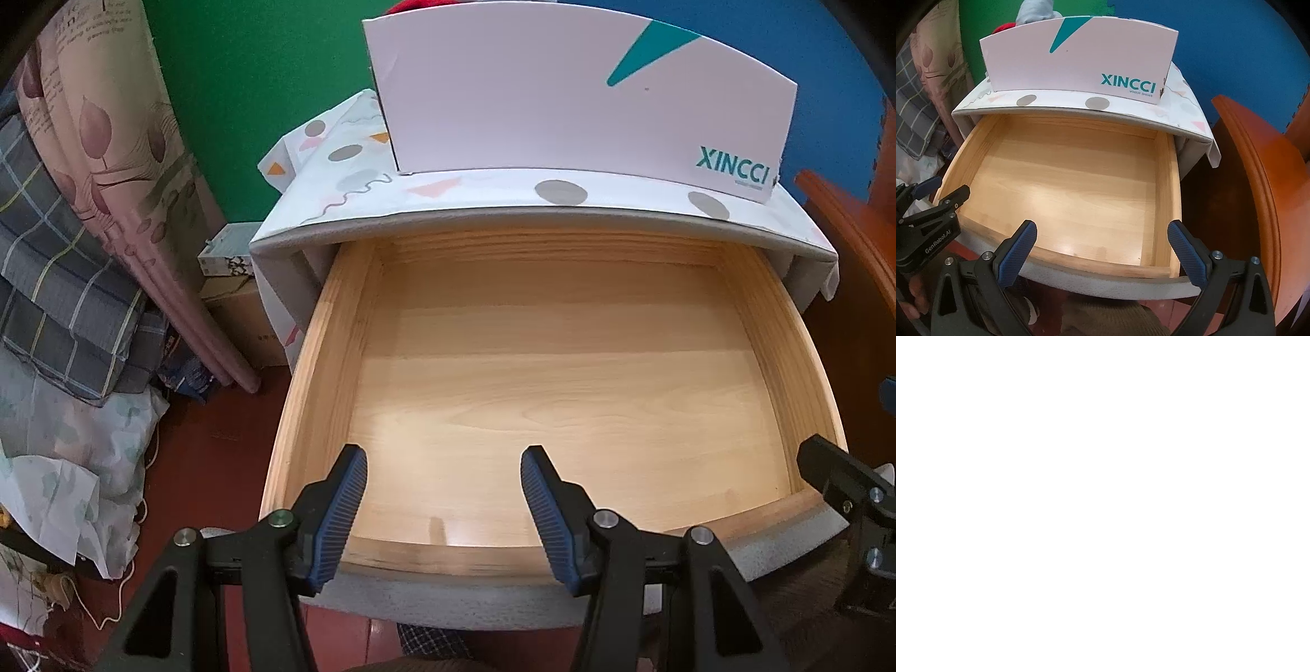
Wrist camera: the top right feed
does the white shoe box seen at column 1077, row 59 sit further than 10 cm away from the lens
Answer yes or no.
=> Yes.
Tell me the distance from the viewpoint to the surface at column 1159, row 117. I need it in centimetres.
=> Approximately 18.8 cm.
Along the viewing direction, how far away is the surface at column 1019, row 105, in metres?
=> About 0.191 m from the camera.
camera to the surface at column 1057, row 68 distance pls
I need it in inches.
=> I'd estimate 7.0 in.
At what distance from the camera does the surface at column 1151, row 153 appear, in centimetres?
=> Approximately 33.9 cm.
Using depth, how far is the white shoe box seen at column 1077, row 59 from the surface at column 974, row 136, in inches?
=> Around 10.7 in, point to point.
